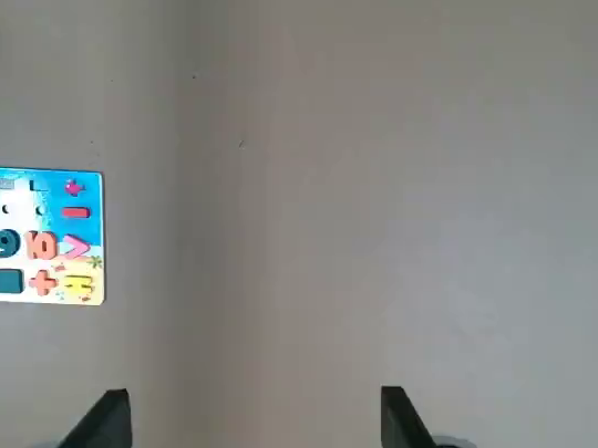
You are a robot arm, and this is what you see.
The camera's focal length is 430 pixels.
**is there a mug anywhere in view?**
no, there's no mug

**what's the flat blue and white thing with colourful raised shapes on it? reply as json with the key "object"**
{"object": "puzzle board"}

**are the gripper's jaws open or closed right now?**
open

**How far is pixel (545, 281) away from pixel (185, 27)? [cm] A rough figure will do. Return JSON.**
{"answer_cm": 57}

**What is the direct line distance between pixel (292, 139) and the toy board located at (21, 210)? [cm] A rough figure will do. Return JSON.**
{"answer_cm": 37}

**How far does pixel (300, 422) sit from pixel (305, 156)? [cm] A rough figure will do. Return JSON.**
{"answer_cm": 37}

